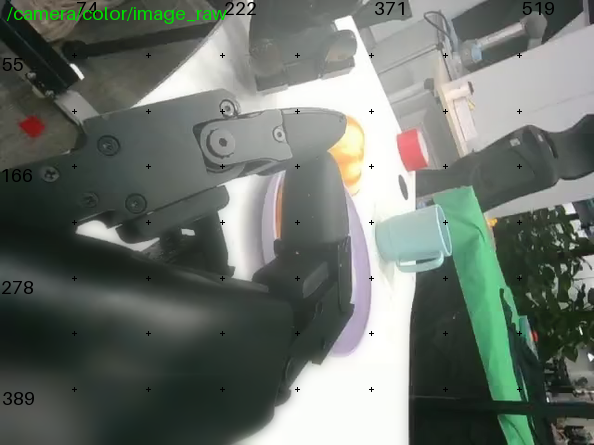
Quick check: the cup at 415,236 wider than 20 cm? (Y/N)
N.

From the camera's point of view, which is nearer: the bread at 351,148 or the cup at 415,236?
The bread sits closer.

